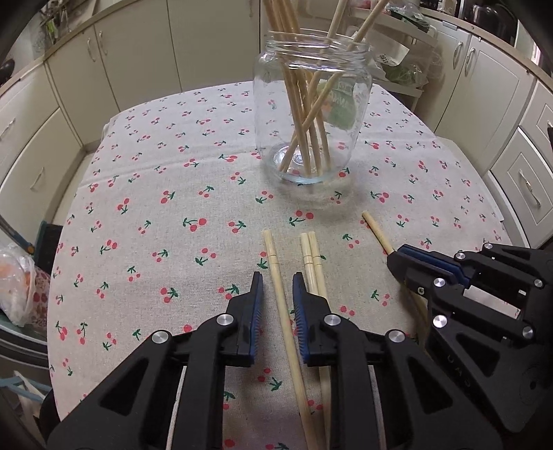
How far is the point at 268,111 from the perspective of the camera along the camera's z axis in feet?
0.43

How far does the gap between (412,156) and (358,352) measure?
0.24 meters

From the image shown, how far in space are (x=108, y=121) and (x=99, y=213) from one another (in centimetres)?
111.2

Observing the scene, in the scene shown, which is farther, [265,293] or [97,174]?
[97,174]

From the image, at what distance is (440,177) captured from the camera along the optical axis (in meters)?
0.19

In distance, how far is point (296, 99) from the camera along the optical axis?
11.7cm

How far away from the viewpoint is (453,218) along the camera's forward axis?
0.522 feet

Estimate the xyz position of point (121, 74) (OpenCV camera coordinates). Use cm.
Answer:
(-71.5, -69.9, 60.3)

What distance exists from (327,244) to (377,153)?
0.13m

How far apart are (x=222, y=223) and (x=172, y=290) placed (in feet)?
0.20

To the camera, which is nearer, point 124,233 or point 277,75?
point 277,75

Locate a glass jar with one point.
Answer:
(313, 114)

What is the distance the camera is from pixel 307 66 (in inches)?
3.88

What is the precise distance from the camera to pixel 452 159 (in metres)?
0.21

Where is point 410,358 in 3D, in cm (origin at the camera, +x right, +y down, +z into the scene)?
(4.8, 4.7, 5.3)

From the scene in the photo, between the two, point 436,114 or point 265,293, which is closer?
point 265,293

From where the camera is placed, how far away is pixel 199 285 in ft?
0.42

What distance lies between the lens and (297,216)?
0.521ft
